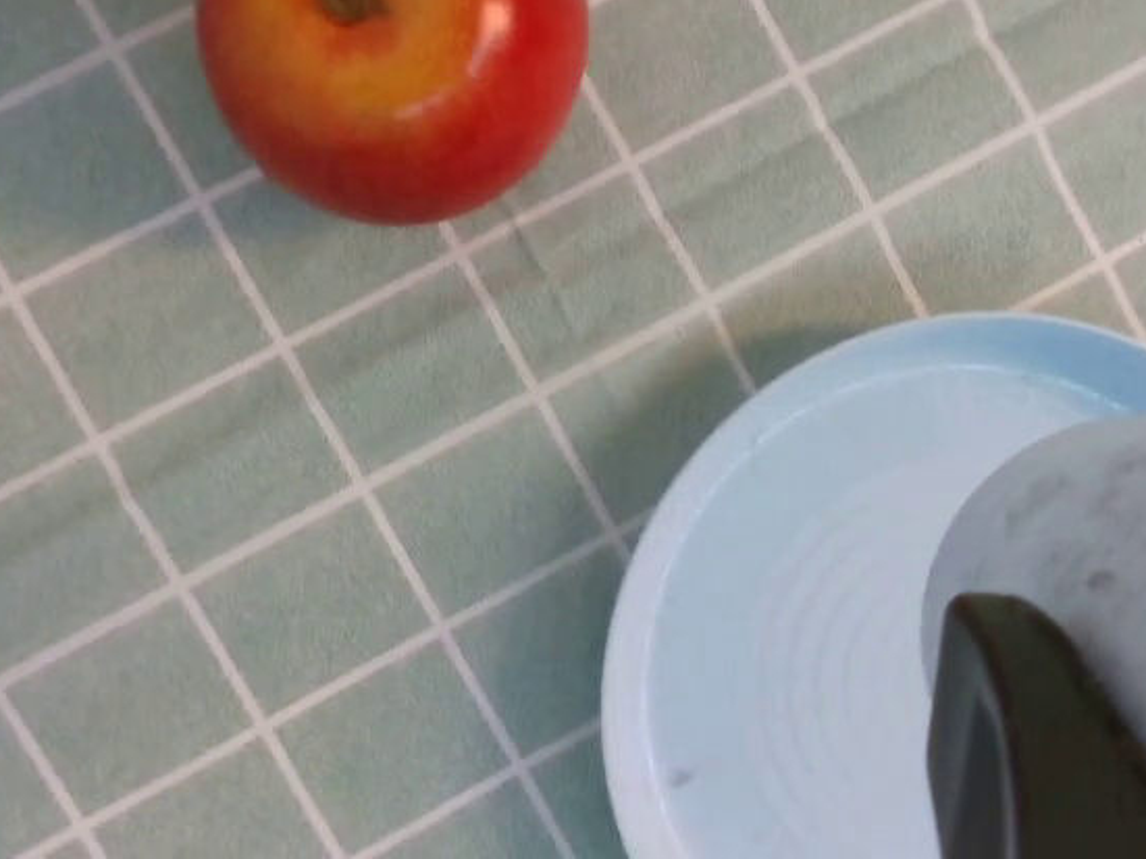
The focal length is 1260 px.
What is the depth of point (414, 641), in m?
0.300
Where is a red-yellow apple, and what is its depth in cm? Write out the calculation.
Location: (389, 30)
Endpoints: (198, 43), (587, 43)
Span in pixels = 587 - 198 = 389 px
Physical span ~ 7.7 cm
Depth = focal length * physical span / span in pixels = 1260 * 7.7 / 389 = 24.9 cm
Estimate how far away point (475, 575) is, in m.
0.301
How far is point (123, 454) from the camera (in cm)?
29.3
